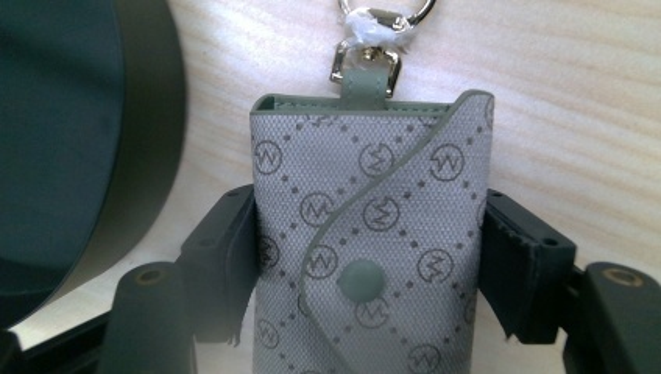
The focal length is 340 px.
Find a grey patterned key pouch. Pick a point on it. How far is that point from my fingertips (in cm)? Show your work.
Where the fingertips would meet: pixel (356, 206), depth: about 11.2 cm
Grey patterned key pouch: pixel (370, 167), depth: about 7.1 cm
Forward = object depth - fingertip depth = 7.1 - 11.2 = -4.1 cm
Right of the fingertips: about 0.0 cm
Down from the fingertips: about -1.1 cm
Total distance = sqrt(forward^2 + right^2 + down^2) = sqrt((-4.1)^2 + 0.0^2 + (-1.1)^2) = 4.2 cm
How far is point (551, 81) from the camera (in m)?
0.10
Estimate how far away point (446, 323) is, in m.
0.08
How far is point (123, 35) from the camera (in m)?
0.08
